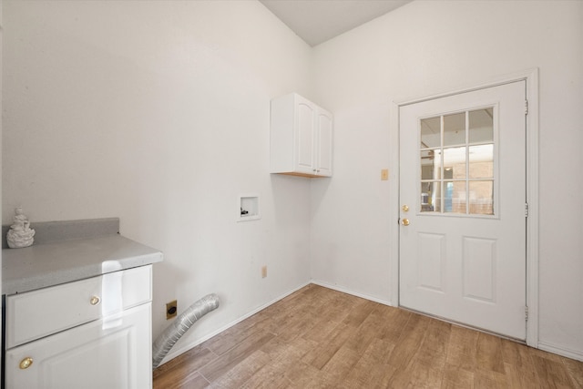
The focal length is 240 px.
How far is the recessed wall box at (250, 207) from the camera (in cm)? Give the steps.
Edges: (250, 194), (250, 220)
Real size ≈ 25.2 cm
Size in pixels = 220 − 194 = 26 px
Distance from the camera = focal length × real size / size in pixels = 240 × 25.2 / 26 = 232.6 cm
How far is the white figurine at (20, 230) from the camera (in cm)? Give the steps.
Edges: (21, 207), (15, 248)
Real size ≈ 19.2 cm
Size in pixels = √((21 − 15)² + (248 − 207)²) = 41 px
Distance from the camera = focal length × real size / size in pixels = 240 × 19.2 / 41 = 112.4 cm
